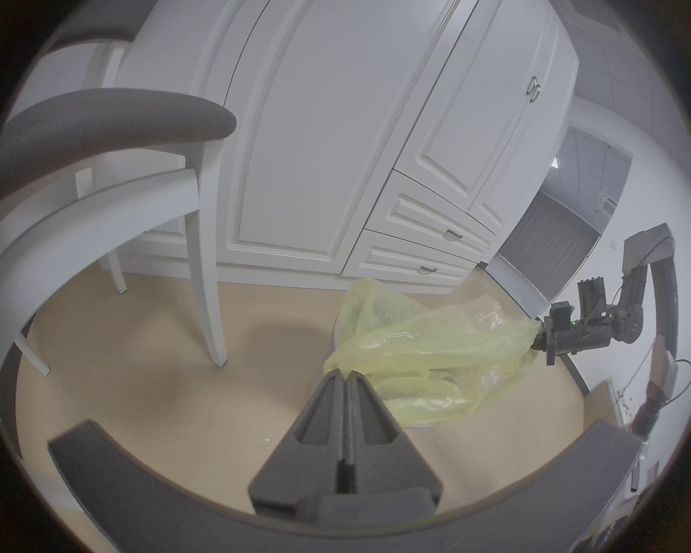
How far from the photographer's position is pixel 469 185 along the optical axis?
0.536 meters

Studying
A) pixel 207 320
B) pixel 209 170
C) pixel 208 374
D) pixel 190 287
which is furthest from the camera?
pixel 190 287

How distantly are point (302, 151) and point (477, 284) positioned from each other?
1754 mm

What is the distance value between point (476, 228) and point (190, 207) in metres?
0.921

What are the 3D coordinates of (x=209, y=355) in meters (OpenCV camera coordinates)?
(-0.300, 0.173, 0.336)

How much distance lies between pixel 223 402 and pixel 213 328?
0.554ft

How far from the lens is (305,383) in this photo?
0.385 meters

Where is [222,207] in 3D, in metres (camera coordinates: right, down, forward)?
(-0.278, -0.157, 0.361)

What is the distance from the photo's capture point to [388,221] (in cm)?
53.7

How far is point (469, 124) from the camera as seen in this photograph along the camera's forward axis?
0.380 m

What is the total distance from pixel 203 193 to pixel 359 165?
360mm

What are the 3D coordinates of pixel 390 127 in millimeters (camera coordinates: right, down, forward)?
(102, -345, 351)

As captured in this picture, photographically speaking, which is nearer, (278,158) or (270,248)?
(278,158)

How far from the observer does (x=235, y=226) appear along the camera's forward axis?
403 millimetres

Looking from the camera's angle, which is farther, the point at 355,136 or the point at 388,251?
the point at 388,251

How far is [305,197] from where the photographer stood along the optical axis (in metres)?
0.416

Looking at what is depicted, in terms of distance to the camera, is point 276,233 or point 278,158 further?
point 276,233

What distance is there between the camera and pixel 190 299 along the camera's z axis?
0.411 m

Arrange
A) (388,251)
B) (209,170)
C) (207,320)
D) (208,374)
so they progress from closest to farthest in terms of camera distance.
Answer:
(209,170) < (207,320) < (208,374) < (388,251)

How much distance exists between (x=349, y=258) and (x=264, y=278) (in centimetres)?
27.4

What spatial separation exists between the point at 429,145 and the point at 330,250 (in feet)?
1.329

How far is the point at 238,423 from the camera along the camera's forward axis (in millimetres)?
265

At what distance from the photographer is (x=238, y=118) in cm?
25.4
